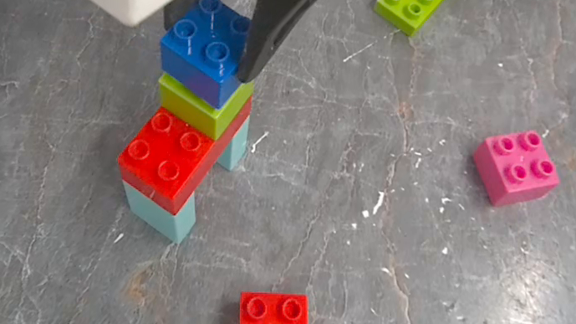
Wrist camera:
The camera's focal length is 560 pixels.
- To carry the blue brick at x=205, y=44 over to the pink brick at x=517, y=170, should the arm head toward the left side of the frame?
= no
- Of the blue brick at x=205, y=44 and the pink brick at x=517, y=170, how many sit further left in the photo than the pink brick at x=517, y=170: none or one?
= one
- Discarding the one that sits lower in the picture, which of the pink brick at x=517, y=170 or the blue brick at x=205, y=44 is kept?
= the blue brick
